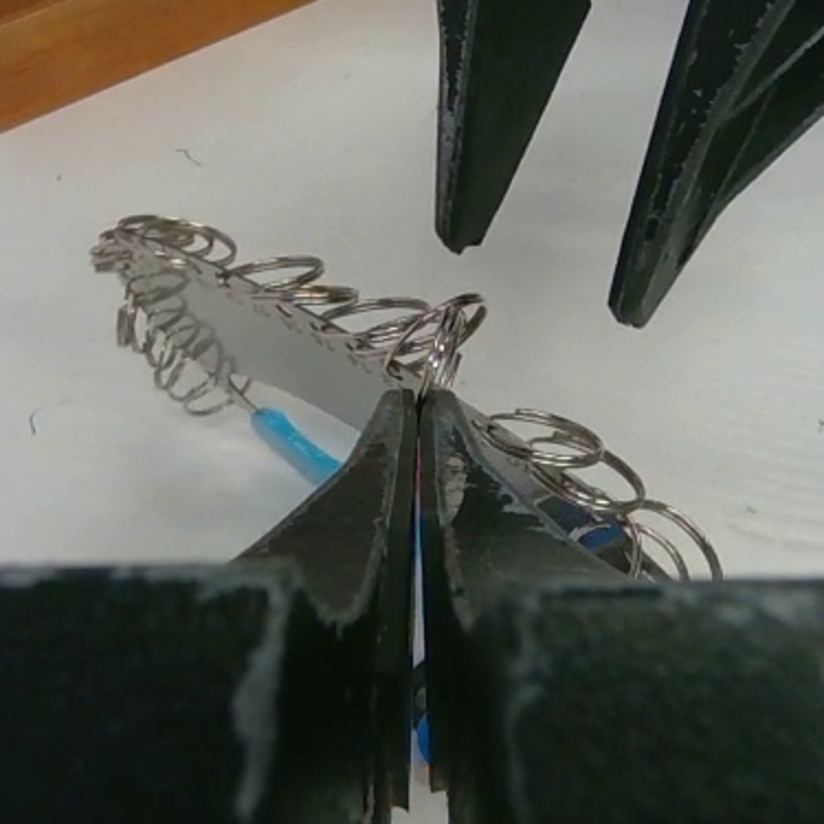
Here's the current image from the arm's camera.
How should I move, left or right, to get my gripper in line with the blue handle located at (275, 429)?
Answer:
Hmm, left.
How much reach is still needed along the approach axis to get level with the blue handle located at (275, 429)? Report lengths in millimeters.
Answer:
67 mm ahead.
